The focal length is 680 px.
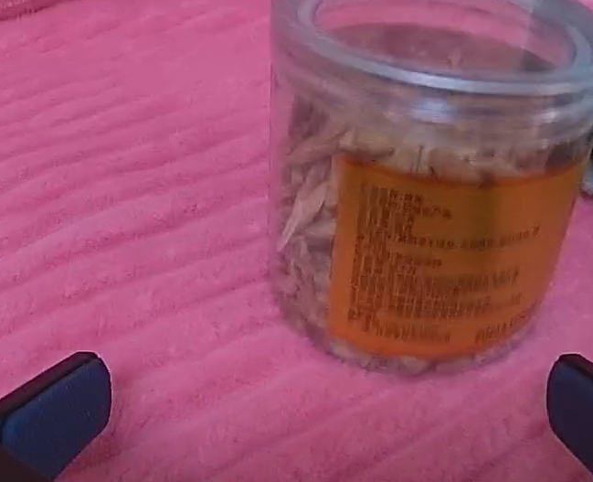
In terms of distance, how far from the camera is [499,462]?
0.478 ft

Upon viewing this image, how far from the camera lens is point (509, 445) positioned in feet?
0.490

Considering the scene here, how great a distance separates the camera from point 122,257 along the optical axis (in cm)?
19.6

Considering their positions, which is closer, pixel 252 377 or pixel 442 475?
pixel 442 475

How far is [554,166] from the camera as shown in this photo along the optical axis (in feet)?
0.437

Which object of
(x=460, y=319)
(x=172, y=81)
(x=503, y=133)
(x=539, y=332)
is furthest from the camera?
(x=172, y=81)

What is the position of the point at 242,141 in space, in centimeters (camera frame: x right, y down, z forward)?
(-2.0, -3.6, 24.5)

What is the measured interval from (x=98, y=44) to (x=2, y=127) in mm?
82

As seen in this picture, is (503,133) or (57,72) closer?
(503,133)

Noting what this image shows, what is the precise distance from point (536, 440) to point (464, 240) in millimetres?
55

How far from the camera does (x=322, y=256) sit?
0.503ft

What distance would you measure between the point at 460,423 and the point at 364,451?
0.98 inches

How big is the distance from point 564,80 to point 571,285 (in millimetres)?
86

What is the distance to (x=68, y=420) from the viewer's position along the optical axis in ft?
0.384

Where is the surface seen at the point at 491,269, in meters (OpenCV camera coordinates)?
(0.043, 0.006, 0.144)

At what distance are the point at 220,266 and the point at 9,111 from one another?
0.136 metres

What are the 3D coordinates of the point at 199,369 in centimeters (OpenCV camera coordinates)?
(-2.4, 3.2, 16.6)

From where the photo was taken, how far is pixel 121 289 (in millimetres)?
186

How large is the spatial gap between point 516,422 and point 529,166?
6.5 cm

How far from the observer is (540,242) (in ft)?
0.479

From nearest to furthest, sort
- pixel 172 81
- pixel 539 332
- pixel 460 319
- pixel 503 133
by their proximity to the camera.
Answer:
pixel 503 133 → pixel 460 319 → pixel 539 332 → pixel 172 81

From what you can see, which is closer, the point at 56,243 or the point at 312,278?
the point at 312,278

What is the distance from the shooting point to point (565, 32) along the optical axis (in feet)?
0.483
